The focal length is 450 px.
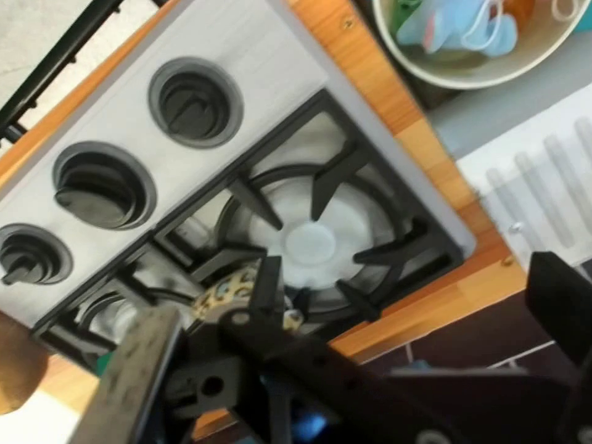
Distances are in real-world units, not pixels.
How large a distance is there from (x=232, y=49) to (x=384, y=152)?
0.308 ft

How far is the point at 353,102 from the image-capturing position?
23.7 cm

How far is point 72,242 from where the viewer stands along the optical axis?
0.299 m

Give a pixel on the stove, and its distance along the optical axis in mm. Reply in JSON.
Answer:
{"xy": [185, 172], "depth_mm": 263}

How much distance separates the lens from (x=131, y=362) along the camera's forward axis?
10.0cm

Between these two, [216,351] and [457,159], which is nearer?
[216,351]

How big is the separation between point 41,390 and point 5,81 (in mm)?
675

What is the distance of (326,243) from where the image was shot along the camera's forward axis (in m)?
0.268

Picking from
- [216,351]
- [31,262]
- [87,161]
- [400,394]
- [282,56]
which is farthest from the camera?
[31,262]

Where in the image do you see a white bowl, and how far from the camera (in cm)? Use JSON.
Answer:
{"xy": [538, 51], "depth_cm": 25.8}

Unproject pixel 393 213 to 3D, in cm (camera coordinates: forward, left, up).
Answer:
(25.1, -5.5, 0.5)

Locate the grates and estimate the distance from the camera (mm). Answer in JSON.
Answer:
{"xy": [334, 184], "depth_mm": 242}

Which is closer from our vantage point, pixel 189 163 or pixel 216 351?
pixel 216 351

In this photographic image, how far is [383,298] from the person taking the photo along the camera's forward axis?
289 mm

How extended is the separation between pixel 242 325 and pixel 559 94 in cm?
22.9

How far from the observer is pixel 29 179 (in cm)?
27.7

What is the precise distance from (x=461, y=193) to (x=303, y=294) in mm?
116

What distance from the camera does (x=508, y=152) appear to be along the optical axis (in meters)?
0.256

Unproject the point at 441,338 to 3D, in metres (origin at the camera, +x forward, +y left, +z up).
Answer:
(0.327, -0.108, -0.086)

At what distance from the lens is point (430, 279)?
0.923 ft
